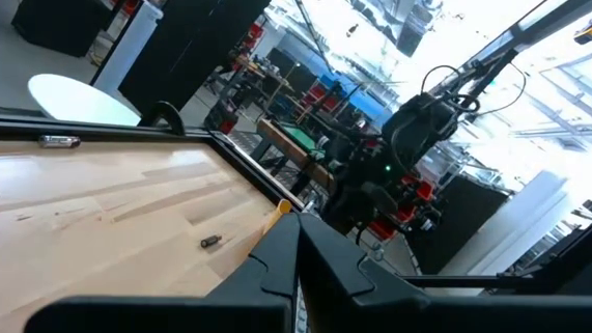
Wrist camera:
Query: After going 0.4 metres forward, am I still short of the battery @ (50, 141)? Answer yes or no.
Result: no
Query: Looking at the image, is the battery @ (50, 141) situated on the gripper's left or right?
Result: left
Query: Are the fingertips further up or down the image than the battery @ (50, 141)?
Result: down
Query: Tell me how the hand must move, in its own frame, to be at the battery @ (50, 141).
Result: 0.272 metres left, then 0.046 metres down, then 0.286 metres forward
